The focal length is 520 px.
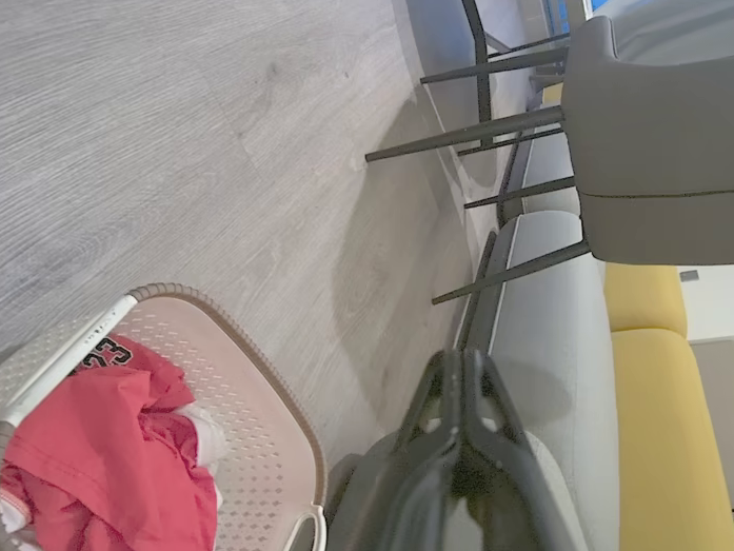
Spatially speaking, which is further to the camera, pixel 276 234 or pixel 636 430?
pixel 636 430

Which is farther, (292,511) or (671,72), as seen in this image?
(671,72)

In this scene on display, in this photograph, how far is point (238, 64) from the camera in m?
0.80

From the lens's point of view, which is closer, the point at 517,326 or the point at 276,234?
the point at 276,234

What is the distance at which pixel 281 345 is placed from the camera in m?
0.78

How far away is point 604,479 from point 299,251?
86.8 cm

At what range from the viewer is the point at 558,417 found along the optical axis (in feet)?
3.33

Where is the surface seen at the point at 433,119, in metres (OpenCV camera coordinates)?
(0.188, -0.444, 1.464)

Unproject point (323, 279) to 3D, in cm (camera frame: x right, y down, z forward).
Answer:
(-6.9, 0.7, 88.8)

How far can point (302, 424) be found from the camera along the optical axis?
21.82 inches

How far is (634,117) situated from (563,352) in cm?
56.4

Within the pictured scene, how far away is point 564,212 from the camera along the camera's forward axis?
1.73 m

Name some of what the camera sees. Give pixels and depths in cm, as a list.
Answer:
- grey chair (730, 148): 77.6 cm

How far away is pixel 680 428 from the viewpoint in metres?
1.56

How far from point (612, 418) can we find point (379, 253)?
82.6cm

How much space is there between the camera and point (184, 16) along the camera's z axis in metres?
0.73

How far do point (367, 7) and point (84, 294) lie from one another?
0.94 meters

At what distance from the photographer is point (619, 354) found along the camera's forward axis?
190.4 cm
